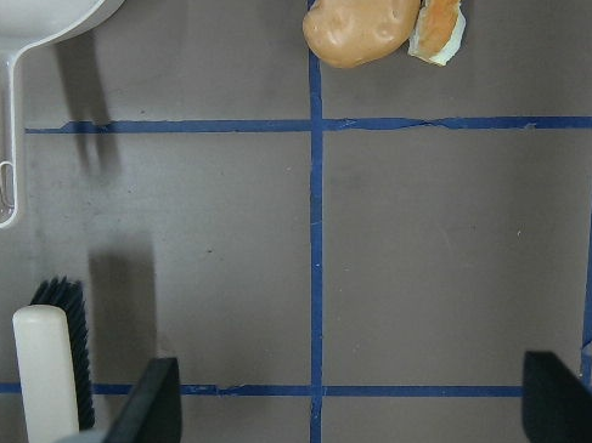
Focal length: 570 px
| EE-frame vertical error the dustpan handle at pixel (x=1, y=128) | 5.7 centimeters up |
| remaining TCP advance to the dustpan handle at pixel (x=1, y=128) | 25.3 centimeters |
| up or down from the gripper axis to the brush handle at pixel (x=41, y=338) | down |
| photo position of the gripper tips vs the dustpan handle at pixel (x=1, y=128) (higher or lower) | lower |
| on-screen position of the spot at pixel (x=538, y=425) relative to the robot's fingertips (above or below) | below |
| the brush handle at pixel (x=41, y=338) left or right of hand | left |
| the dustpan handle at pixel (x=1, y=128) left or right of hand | left |
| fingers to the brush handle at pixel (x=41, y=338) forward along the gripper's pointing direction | 27.7 centimeters |
